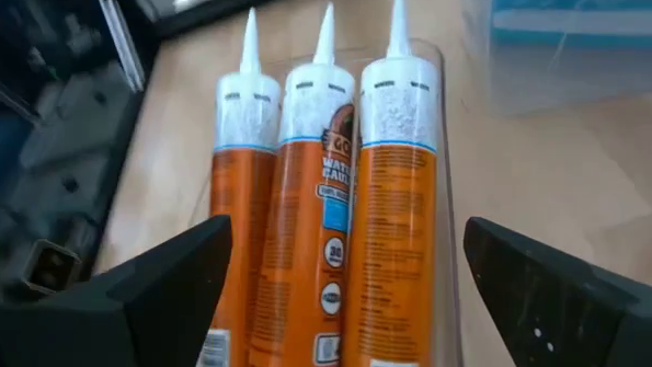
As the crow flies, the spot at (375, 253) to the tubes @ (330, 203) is 3.7 centimeters.
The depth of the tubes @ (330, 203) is 20.1 centimeters.
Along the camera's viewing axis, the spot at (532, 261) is 8.3 centimeters out.
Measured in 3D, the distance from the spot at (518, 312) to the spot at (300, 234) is 12.2 centimeters.
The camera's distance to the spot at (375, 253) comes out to 18.9 centimeters.
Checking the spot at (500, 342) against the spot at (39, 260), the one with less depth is the spot at (500, 342).
